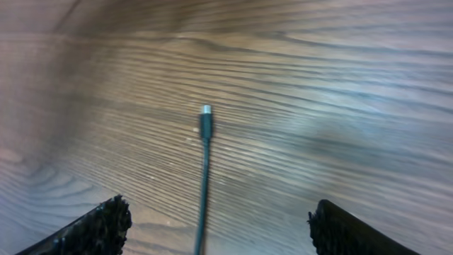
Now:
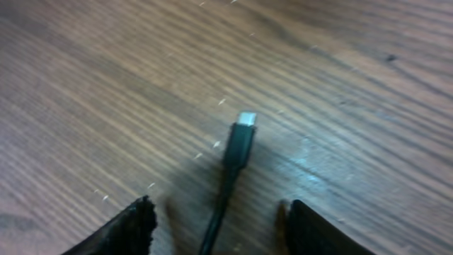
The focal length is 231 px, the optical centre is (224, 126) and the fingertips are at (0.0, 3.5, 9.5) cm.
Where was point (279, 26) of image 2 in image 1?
[210, 42]
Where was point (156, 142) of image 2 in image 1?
[165, 140]
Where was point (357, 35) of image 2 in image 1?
[257, 26]
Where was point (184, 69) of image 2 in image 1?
[166, 93]
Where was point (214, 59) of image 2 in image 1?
[180, 79]
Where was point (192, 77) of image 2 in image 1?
[172, 96]
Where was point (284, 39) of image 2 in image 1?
[215, 49]
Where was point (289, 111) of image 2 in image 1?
[229, 95]
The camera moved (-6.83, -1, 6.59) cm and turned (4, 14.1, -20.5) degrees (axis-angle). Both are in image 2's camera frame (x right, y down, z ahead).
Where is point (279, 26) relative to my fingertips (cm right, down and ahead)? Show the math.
Match in image 1: (210, 42)
Lens distortion: small
Corrected for the turn = (210, 42) rotated by (-4, -14.1, 20.5) degrees = (182, 48)
Disparity in x = 182 - 279 = -97 px
Pixels from centre = 182 - 224 = -42 px
Depth = (focal length * move right - pixels from centre * move ahead) / disparity = (231 * (-6.83) - (-42) * 6.59) / (-97) = (-1577.73 - (-276.78)) / (-97) = -1300.95 / (-97) = 13.4 cm
Right of the camera = (x - centre x) * depth / focal length = (279 - 224) * 13.4 / 231 = 3.2 cm
Down from the camera = (y - centre y) * depth / focal length = (26 - 126) * 13.4 / 231 = -5.8 cm
From the fingertips = (right, down, depth) - fingertips = (3.2, -5.8, 13.4) - (0.0, 3.5, 9.5) = (3.2, -9.3, 3.9) cm
Is that point where the fingertips would close? no
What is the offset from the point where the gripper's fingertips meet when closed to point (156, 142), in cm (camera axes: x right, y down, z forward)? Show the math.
Match in image 1: (165, 140)
Lens distortion: small
Corrected for the turn = (165, 140) rotated by (-4, -14.1, 20.5) degrees = (95, 124)
Disparity in x = 95 - 156 = -61 px
Pixels from centre = 95 - 224 = -129 px
Depth = (focal length * move right - pixels from centre * move ahead) / disparity = (231 * (-6.83) - (-129) * 6.59) / (-61) = (-1577.73 - (-850.11)) / (-61) = -727.62 / (-61) = 11.9 cm
Right of the camera = (x - centre x) * depth / focal length = (156 - 224) * 11.9 / 231 = -3.5 cm
Down from the camera = (y - centre y) * depth / focal length = (142 - 126) * 11.9 / 231 = 0.8 cm
From the fingertips = (right, down, depth) - fingertips = (-3.5, 0.8, 11.9) - (0.0, 3.5, 9.5) = (-3.5, -2.7, 2.4) cm
Is that point where the fingertips would close? no
